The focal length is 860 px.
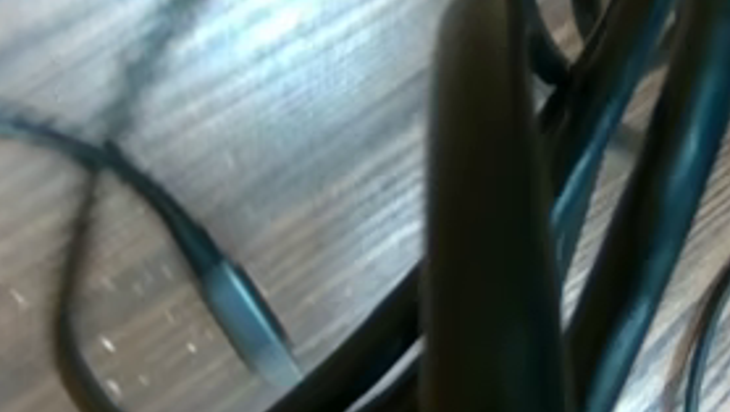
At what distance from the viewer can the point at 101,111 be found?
8.52 inches

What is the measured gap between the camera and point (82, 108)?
216mm

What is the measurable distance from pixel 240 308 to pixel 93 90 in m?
0.064

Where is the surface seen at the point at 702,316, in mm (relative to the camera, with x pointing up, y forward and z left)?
(-33, 242, -100)

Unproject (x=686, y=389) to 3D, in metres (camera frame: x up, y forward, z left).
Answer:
(-0.054, 0.242, -0.095)

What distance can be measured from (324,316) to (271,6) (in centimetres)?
8.1

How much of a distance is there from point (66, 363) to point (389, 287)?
81mm

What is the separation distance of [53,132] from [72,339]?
1.98 inches

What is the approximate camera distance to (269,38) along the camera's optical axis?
8.69 inches

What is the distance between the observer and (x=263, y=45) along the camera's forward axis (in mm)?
221

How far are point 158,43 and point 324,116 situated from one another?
4.4cm

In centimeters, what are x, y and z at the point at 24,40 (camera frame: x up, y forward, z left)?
(3.9, 21.3, 7.9)

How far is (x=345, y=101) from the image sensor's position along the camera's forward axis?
224 millimetres

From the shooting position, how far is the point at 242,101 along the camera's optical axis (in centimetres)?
22.1

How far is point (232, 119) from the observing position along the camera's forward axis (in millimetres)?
221

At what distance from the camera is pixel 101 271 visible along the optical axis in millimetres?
218

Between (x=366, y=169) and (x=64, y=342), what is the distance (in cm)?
8.4

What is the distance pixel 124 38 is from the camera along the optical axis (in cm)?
21.6
